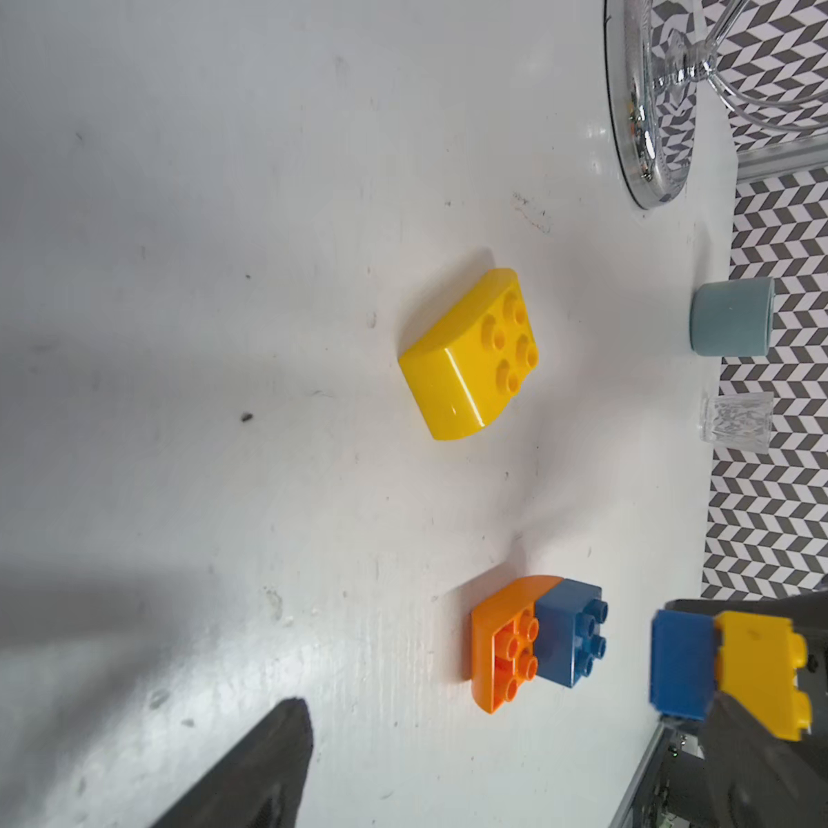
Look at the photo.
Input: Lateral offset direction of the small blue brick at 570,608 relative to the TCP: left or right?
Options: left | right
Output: right
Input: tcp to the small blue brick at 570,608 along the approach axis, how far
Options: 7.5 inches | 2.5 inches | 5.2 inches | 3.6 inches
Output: 3.6 inches
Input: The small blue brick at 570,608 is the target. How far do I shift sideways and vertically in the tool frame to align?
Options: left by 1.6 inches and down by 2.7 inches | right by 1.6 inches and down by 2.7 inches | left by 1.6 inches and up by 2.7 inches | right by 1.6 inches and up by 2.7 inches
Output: right by 1.6 inches and down by 2.7 inches
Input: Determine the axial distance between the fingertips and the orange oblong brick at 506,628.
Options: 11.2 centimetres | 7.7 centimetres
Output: 7.7 centimetres
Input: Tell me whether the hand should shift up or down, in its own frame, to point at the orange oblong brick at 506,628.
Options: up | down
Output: down
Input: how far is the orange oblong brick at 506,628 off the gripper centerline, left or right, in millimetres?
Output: Right by 12 millimetres
